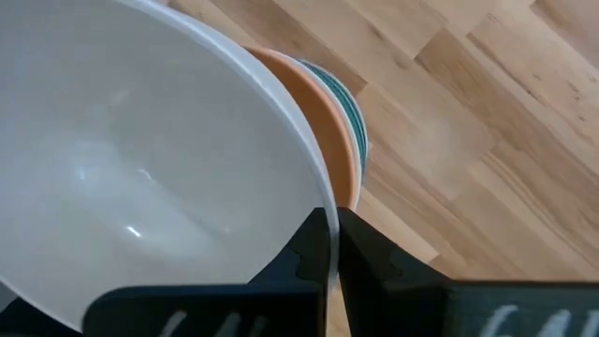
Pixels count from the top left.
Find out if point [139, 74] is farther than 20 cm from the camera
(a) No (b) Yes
(a)
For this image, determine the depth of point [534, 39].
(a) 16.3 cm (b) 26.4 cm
(b)
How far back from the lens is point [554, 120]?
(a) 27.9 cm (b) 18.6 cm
(a)
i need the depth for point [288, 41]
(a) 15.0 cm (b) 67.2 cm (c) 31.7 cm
(c)
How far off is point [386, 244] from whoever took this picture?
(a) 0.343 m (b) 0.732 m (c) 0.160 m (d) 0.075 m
(d)
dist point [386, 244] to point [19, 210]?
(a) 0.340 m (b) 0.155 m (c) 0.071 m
(b)
